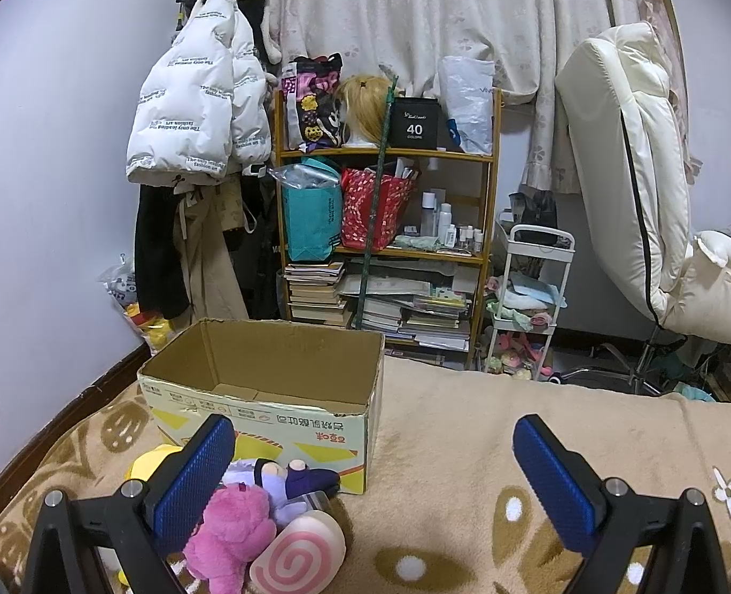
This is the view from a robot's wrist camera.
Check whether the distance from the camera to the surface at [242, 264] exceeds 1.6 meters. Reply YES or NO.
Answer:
NO.
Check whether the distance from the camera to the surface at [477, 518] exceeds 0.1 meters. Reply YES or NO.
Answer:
YES.
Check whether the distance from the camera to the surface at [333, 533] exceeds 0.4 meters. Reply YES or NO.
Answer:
NO.
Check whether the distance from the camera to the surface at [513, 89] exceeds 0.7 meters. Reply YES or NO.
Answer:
YES.
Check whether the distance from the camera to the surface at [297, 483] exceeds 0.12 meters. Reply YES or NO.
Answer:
YES.
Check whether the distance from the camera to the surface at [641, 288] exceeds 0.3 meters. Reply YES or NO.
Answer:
YES.
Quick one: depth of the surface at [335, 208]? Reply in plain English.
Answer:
The distance from the camera to the surface at [335, 208] is 1.006 meters.
